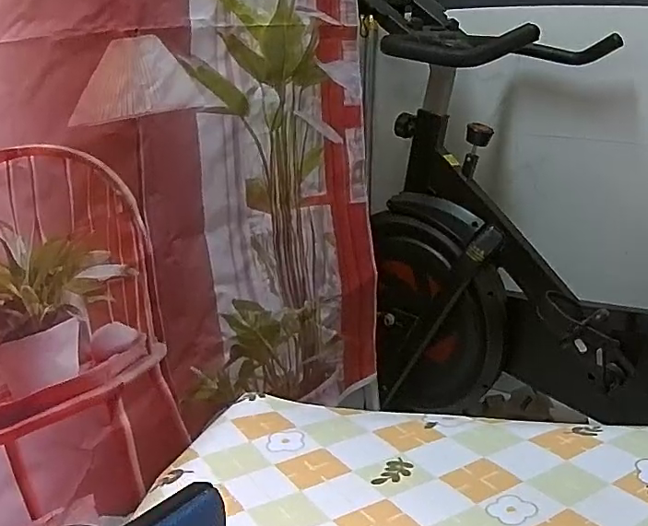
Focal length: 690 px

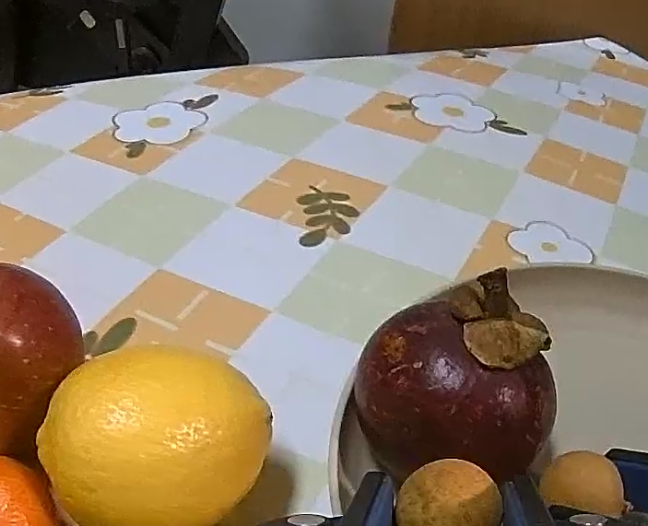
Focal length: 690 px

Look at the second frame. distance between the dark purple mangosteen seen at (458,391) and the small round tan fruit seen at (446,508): 4.2 centimetres
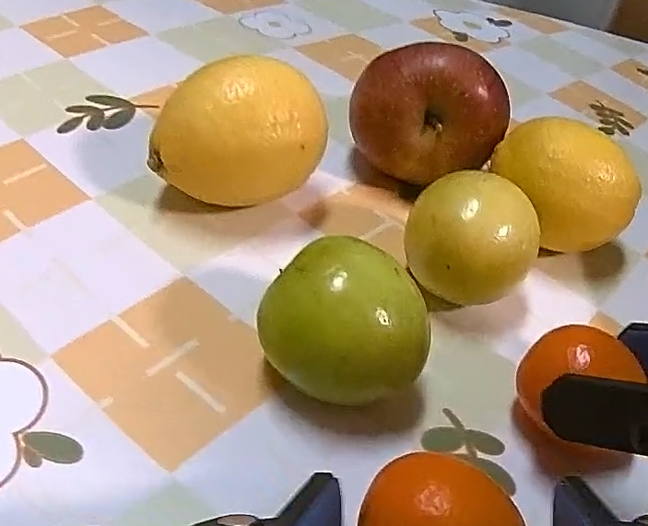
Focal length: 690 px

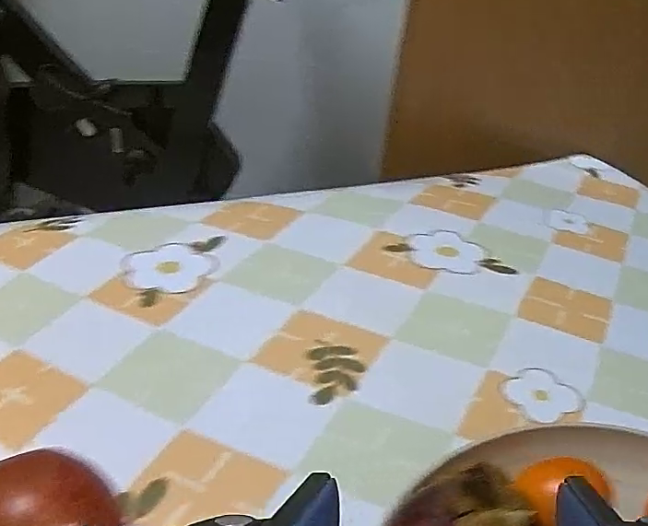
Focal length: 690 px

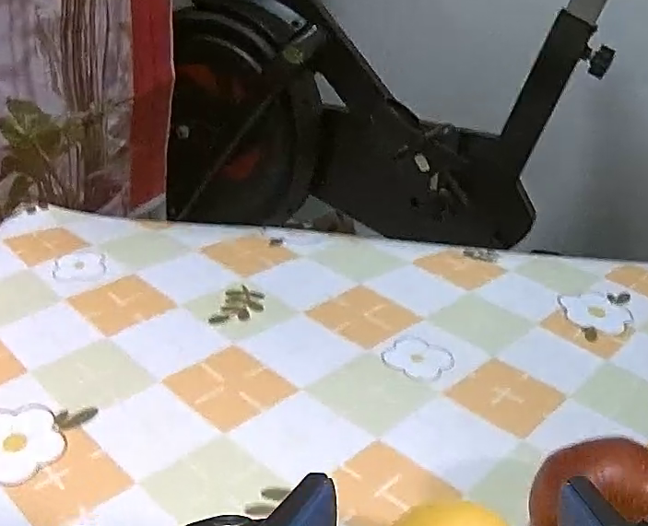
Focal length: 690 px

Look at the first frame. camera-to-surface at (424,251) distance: 131.8 centimetres
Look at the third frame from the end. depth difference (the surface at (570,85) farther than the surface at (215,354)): 20.5 centimetres
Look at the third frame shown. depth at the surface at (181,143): 21.6 centimetres
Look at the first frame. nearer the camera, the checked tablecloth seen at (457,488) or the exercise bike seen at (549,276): The checked tablecloth
